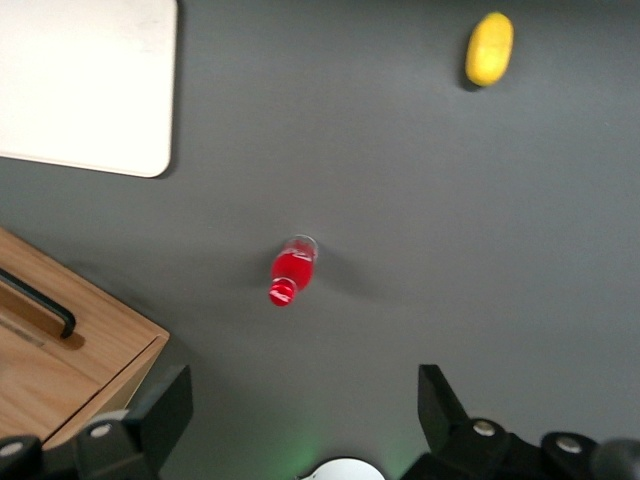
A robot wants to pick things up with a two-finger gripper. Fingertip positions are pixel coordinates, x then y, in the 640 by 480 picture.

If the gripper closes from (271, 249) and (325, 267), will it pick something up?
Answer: No

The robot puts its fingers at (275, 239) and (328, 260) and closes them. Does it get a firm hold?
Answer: No

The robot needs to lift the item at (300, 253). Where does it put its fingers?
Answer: [[271, 259], [305, 306]]

